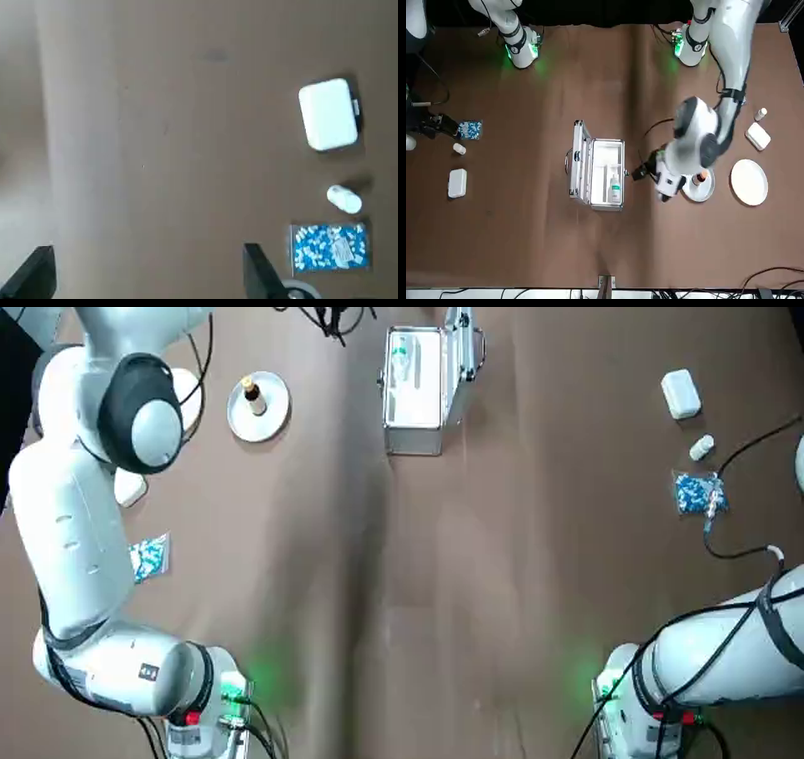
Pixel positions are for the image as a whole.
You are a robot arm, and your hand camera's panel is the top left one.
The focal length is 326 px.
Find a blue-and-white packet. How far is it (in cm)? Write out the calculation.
Pixel: (328, 248)
Edge pixels: (290, 250), (370, 245)
Size in pixels = √((370 - 290)² + (250 - 245)²) = 80 px
Actual size ≈ 14.0 cm
Depth = focal length · actual size / size in pixels = 326 · 14.0 / 80 = 57.0 cm
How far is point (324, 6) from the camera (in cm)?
53.9
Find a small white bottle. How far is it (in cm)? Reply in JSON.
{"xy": [344, 198], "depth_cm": 52.1}
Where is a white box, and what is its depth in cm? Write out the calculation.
Pixel: (329, 114)
Edge pixels: (325, 79), (340, 148)
Size in pixels = √((340 - 325)² + (148 - 79)²) = 71 px
Actual size ≈ 11.5 cm
Depth = focal length · actual size / size in pixels = 326 · 11.5 / 71 = 52.8 cm
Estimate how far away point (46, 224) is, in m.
0.591
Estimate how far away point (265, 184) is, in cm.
57.0
